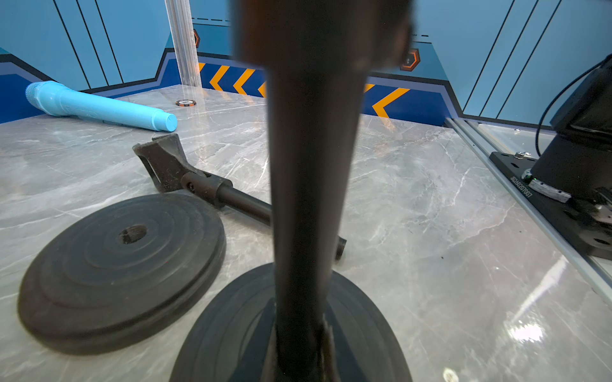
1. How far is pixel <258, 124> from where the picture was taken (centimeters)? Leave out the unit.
39.4
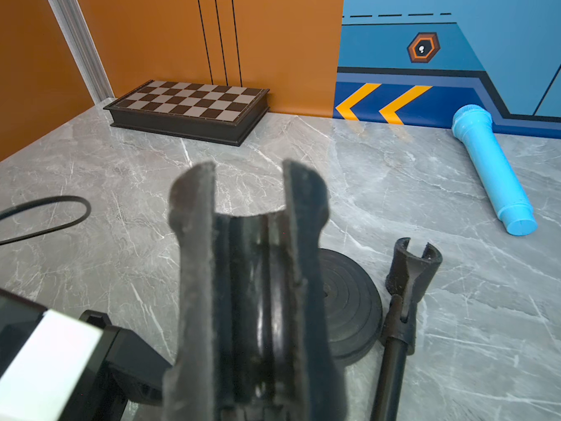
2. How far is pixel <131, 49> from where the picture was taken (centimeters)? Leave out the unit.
63.1
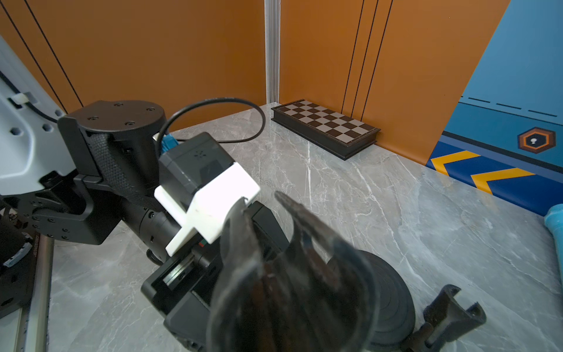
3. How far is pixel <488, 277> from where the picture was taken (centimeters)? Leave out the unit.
28.4
